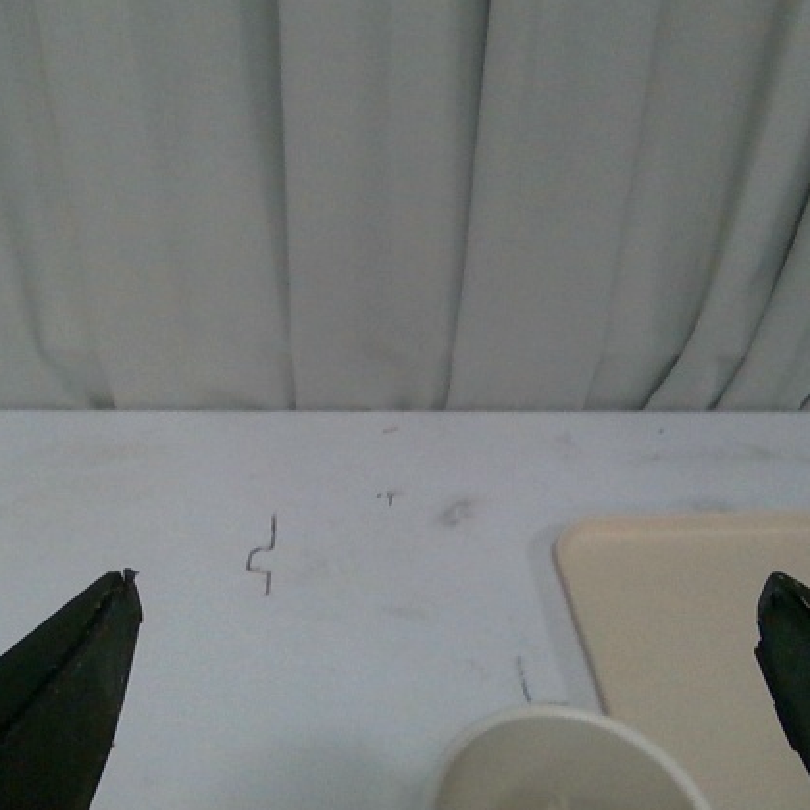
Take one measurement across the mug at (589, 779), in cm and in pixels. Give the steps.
True size ≈ 8.5 cm
Edges: (439, 779), (689, 779)
Size in the image = 689 - 439 = 250 px
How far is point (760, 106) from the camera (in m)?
0.469
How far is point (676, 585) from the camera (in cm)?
45.0
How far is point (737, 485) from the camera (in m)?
0.535
